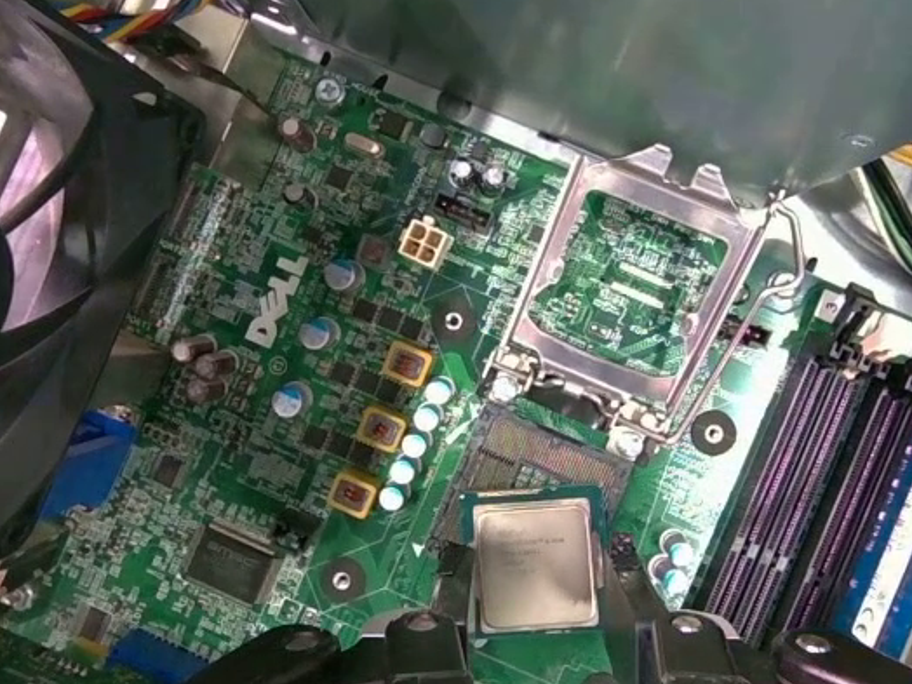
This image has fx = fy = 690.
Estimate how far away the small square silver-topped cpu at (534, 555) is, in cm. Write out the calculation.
Actual size ≈ 3.2 cm
Edge pixels: (531, 501), (539, 628)
Apparent size = √((539 - 531)² + (628 - 501)²) = 127 px
Distance = focal length · actual size / apparent size = 690 · 3.2 / 127 = 17.4 cm
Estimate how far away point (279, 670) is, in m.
0.09
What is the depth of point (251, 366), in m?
0.19
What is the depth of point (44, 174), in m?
0.13
